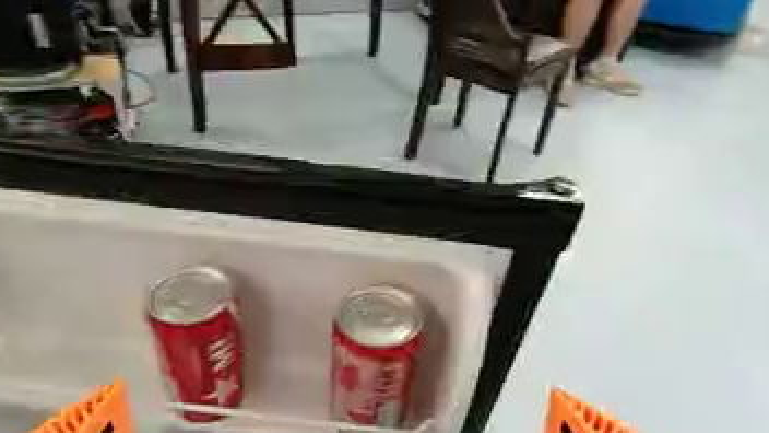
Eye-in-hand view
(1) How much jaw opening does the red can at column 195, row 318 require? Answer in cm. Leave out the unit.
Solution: 5.1
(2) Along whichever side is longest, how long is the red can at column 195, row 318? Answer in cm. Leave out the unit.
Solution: 9.1
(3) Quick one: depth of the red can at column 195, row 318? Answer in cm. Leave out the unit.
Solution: 30.9
